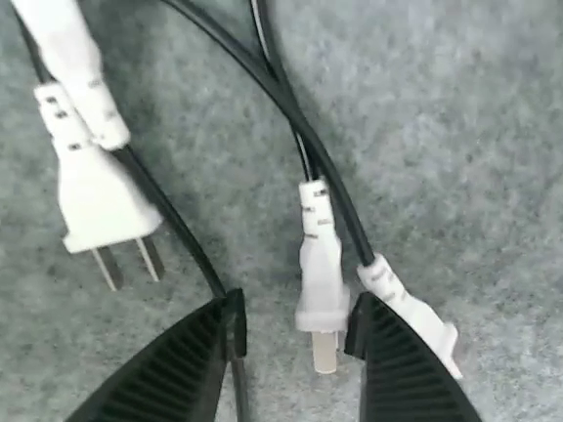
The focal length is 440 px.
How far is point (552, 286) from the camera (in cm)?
15.1
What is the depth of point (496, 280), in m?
0.148
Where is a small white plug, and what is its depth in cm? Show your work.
Position in the image: (323, 312)
Endpoints: (320, 372), (326, 185)
Size in pixels = sqrt((326 - 320)**2 + (372 - 185)**2) = 187 px
Real size ~ 5.7 cm
Depth = focal length * real size / size in pixels = 440 * 5.7 / 187 = 13.4 cm
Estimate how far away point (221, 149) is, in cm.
12.2
